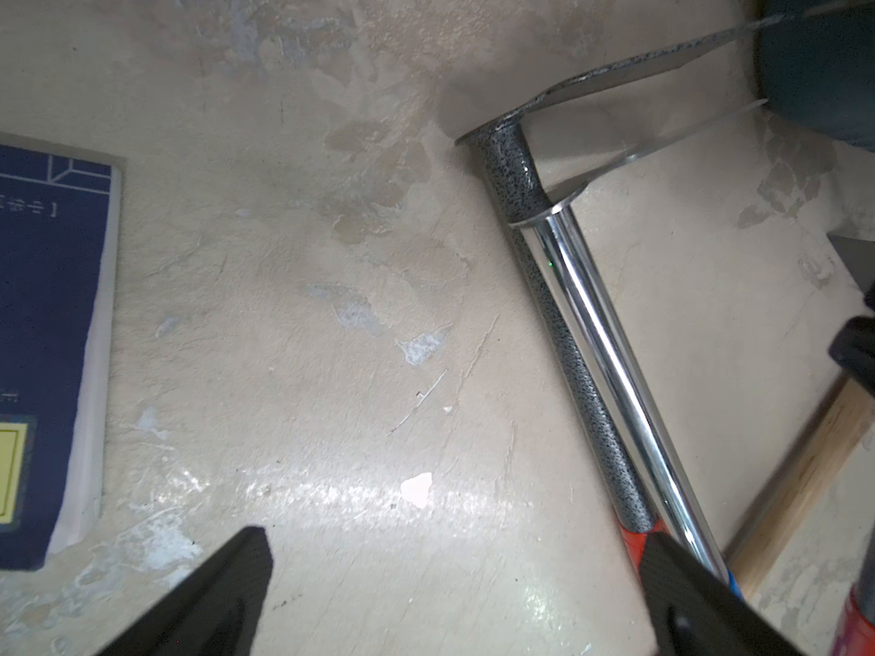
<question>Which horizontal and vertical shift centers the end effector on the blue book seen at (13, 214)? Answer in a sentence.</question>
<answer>The gripper is lined up with the blue book once it moves 14.9 centimetres left and 5.9 centimetres up.</answer>
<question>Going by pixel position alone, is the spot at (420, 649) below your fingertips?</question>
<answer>Yes.</answer>
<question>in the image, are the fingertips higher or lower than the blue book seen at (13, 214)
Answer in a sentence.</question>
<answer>The fingertips are lower in the image.</answer>
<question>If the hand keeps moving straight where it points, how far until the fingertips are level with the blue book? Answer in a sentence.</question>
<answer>The approach depth from the fingertips to the blue book is about 7.1 centimetres.</answer>
